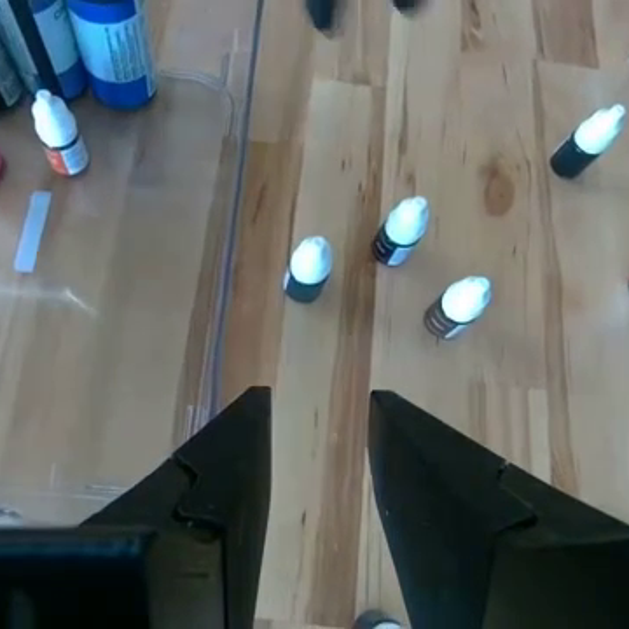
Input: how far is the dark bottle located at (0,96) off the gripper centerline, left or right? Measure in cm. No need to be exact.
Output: left by 15 centimetres
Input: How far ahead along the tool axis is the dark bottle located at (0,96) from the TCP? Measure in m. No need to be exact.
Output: 0.22 metres
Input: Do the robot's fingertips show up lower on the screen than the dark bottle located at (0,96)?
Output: yes
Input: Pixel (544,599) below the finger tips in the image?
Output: yes
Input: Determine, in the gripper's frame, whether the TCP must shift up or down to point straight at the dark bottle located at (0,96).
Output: up
